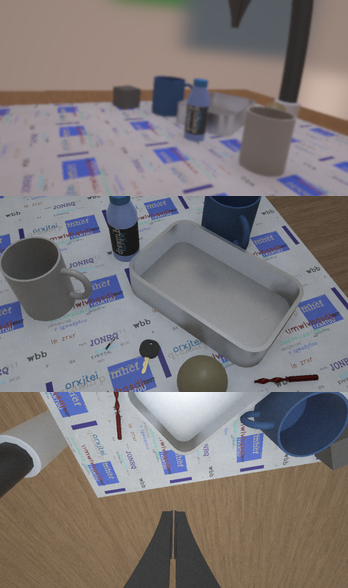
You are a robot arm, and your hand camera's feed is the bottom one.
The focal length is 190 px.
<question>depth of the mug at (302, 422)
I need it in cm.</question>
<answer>~32.8 cm.</answer>
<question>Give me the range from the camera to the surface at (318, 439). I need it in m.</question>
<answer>~0.287 m.</answer>
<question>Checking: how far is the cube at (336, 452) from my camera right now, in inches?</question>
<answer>~12.6 in.</answer>
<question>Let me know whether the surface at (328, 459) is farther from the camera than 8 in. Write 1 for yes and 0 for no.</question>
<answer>1</answer>
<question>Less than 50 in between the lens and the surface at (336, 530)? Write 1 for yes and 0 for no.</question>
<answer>0</answer>
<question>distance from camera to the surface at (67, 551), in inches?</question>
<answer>~82.2 in.</answer>
